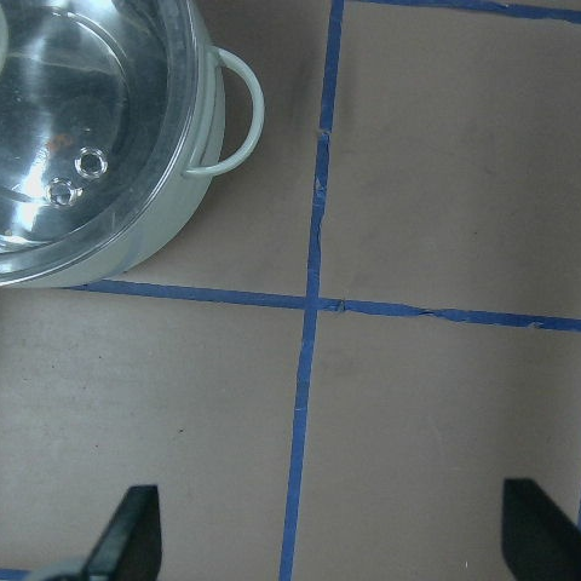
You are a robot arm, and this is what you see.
Prompt: wrist view, fingers at the lid, up or down?
1: up
2: down
Response: 1

Prompt: how far left or right do the fingers have to go to be in line with the lid
1: 15.8cm left
2: 15.8cm right
Response: 1

